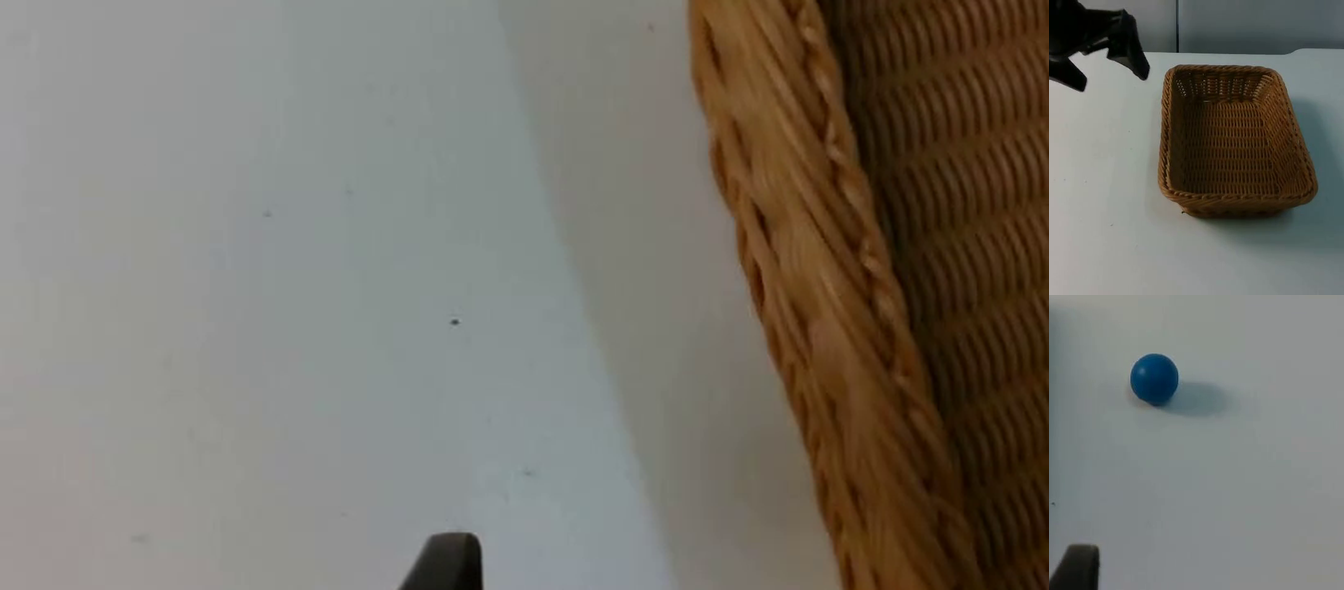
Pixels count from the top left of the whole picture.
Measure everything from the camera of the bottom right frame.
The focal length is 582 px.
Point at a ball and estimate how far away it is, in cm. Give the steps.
Pixel: (1154, 378)
Opposite edges: (1143, 401), (1165, 356)
Size in the image = √((1165 - 1143)² + (401 - 356)²) = 50 px
Real size ≈ 4.3 cm
Depth = focal length × real size / size in the image = 582 × 4.3 / 50 = 50.1 cm
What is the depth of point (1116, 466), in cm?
47.3
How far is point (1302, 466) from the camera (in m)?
0.472
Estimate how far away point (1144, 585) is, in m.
0.407
